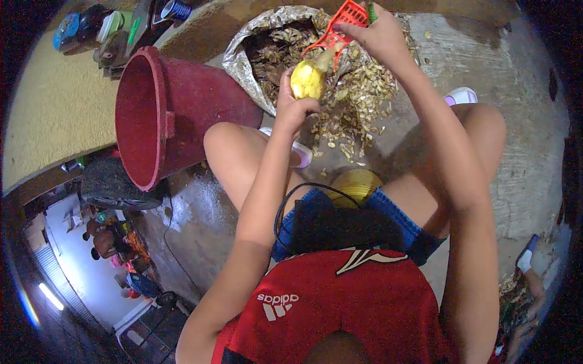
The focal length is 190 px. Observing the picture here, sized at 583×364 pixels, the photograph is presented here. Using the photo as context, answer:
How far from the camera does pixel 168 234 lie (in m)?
1.452

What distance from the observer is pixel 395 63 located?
0.171 m

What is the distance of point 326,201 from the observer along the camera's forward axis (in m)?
0.403

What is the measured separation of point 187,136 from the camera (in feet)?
3.348

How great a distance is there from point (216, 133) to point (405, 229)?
1.380ft

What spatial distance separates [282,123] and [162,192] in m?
1.429

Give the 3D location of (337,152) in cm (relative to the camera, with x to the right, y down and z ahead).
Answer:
(18.9, -11.4, 74.0)

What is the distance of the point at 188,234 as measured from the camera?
1.315 metres

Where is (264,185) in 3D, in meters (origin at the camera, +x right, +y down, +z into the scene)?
(-0.045, 0.008, 0.326)

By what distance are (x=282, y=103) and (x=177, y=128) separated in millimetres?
1024

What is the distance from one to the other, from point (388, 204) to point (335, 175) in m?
0.449

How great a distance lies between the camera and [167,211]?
132.3 cm

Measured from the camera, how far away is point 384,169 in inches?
27.35

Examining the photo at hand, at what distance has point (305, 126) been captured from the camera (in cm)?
75.0

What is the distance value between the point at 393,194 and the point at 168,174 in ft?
4.725

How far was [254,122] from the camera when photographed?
68.2 centimetres

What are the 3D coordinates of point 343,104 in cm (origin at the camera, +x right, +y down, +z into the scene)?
(20.1, -29.2, 65.2)

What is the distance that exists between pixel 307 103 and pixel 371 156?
1.661 ft
